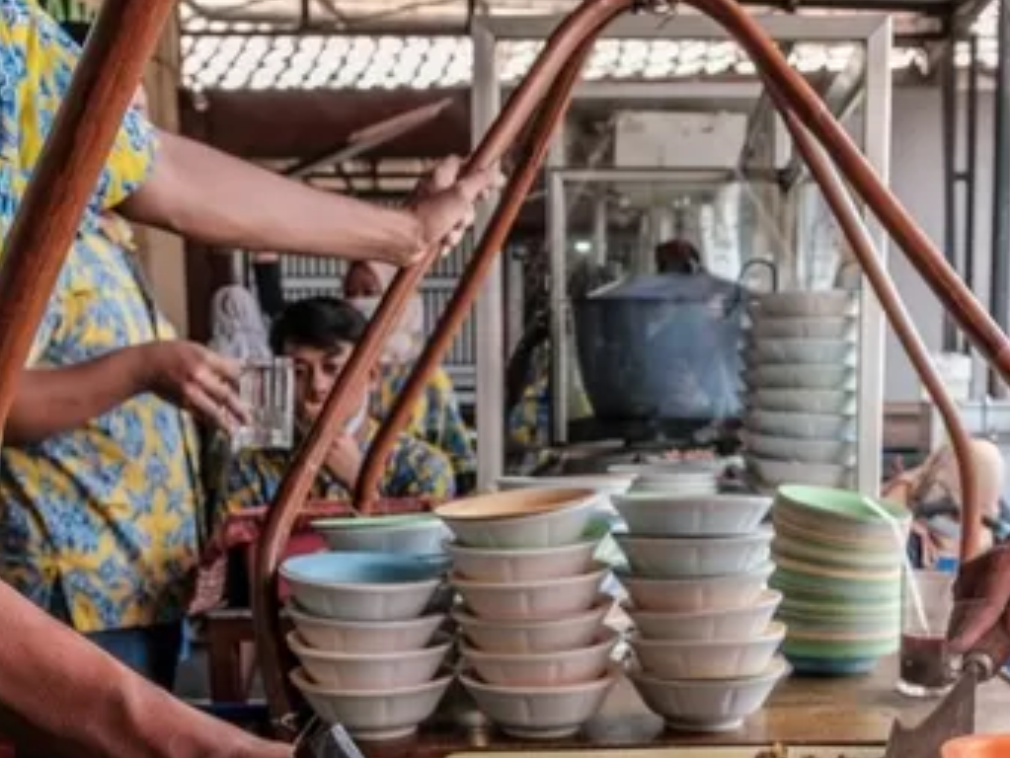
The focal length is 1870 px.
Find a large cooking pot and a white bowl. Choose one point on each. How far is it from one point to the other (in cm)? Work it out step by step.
Large cooking pot: pixel (661, 347), depth ≈ 383.4 cm
White bowl: pixel (706, 697), depth ≈ 168.2 cm
Offset in the image plane ≈ 65.0 cm
Depth offset = 383.4 − 168.2 = 215.2 cm
Distance = √(offset in the image plane² + depth offset²) = √(65.0² + 215.2²) = 224.8 cm
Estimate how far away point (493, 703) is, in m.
1.68
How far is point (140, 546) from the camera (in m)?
2.45
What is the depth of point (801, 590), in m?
1.97
